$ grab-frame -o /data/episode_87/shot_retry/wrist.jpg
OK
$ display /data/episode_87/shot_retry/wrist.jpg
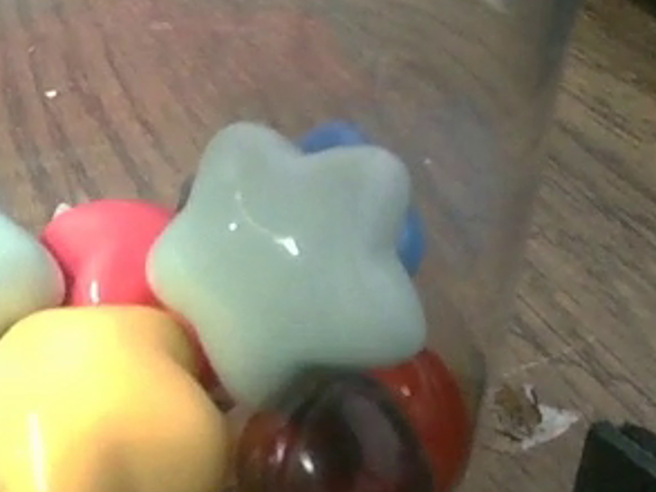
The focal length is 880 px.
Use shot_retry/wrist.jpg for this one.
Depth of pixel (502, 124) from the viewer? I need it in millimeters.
Around 201 millimeters

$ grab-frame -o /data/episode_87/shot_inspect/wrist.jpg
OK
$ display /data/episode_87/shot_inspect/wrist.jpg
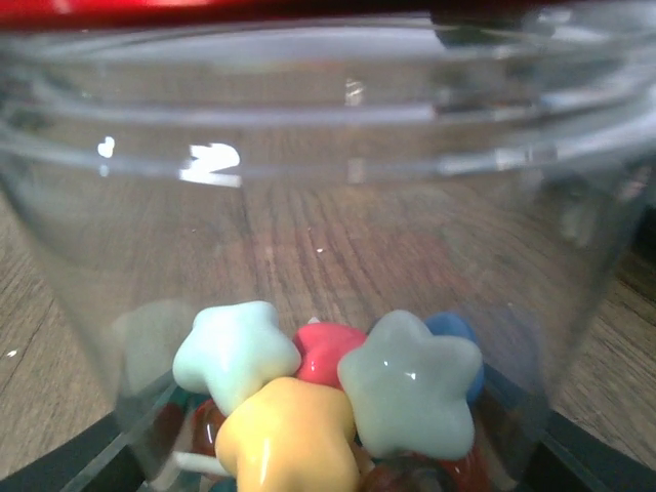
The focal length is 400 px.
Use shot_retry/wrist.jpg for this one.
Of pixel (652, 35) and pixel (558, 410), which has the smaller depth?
Pixel (558, 410)

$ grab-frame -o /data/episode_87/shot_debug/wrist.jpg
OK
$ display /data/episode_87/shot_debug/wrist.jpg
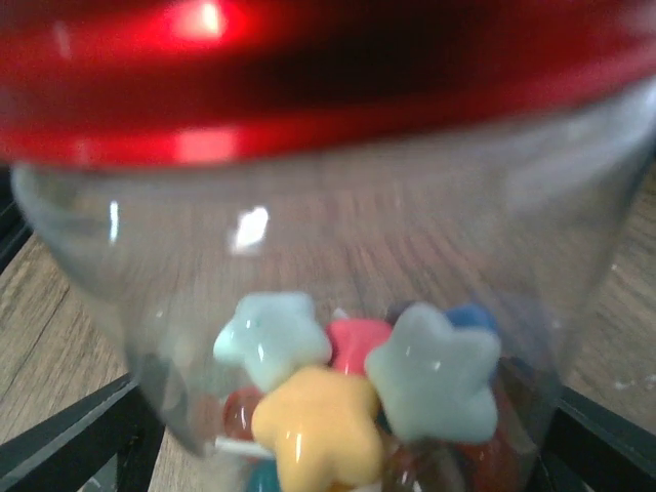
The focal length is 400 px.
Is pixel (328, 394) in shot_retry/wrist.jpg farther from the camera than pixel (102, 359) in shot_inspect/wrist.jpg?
No

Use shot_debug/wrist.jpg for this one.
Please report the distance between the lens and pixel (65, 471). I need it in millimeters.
Around 62 millimeters

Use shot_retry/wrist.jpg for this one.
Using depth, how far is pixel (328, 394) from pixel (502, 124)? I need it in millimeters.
Around 151 millimeters

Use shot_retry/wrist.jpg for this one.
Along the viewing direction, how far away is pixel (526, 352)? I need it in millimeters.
Around 144 millimeters

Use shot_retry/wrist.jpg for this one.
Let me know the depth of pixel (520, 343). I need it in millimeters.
Around 146 millimeters

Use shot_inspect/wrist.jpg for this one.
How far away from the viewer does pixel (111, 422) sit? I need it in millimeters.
Around 65 millimeters

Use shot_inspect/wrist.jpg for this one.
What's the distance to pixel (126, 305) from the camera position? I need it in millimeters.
Around 164 millimeters

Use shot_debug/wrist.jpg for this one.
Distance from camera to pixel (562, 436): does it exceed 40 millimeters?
Yes

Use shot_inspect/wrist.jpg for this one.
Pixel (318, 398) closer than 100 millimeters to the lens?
Yes

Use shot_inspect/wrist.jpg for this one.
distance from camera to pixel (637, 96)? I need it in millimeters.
Around 237 millimeters

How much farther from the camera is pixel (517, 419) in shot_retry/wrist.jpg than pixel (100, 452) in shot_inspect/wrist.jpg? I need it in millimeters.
78 millimeters

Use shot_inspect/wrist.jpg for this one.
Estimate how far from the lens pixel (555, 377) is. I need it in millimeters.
Around 139 millimeters

